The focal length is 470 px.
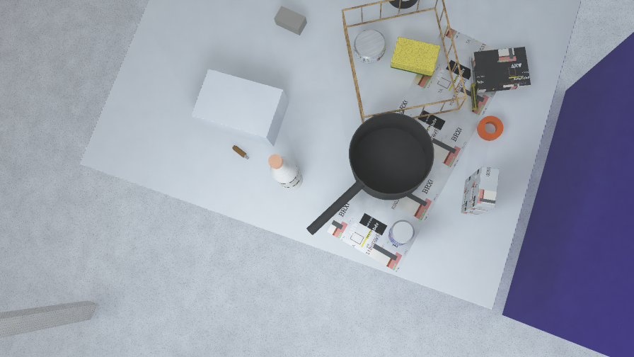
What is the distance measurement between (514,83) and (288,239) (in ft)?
3.343

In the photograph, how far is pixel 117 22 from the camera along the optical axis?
2105 mm

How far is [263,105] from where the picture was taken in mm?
1182

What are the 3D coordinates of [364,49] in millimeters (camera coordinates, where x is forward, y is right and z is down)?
(1244, 125, -343)

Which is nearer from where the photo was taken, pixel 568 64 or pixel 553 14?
pixel 553 14

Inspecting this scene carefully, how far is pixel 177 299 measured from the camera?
185.7cm

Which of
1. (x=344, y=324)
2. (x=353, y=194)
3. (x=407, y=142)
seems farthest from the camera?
(x=344, y=324)

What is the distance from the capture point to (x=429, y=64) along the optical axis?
1.214m

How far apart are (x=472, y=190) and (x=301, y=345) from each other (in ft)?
3.318

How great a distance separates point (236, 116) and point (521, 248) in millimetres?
1191

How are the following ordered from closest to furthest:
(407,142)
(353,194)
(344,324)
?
1. (353,194)
2. (407,142)
3. (344,324)

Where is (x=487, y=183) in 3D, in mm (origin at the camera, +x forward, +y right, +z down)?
(1011, 367, 10)

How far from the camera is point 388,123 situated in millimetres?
1196

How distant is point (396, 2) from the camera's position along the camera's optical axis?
4.161ft

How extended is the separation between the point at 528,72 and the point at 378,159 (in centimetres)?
44.3

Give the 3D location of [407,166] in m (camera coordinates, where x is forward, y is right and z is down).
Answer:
(1.208, 0.234, -0.030)

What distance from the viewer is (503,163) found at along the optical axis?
1.189 metres

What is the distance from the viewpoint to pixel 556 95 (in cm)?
184.1

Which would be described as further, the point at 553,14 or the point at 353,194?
the point at 553,14

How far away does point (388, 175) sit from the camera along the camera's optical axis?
121.0 cm

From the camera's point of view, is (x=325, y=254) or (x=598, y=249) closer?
(x=598, y=249)

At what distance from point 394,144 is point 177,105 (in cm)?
60.8

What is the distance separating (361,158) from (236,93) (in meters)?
0.361
